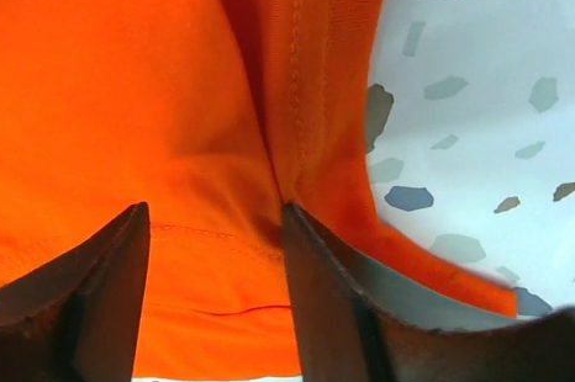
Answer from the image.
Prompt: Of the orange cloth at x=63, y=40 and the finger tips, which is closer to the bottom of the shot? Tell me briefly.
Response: The finger tips are nearer the bottom of the shot than the orange cloth at x=63, y=40.

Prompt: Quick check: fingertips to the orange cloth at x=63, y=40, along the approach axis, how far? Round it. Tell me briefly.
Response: Approx. 0.03 meters.

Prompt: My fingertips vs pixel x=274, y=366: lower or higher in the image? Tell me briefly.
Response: The fingertips are higher in the image.

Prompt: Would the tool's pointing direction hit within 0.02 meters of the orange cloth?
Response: no

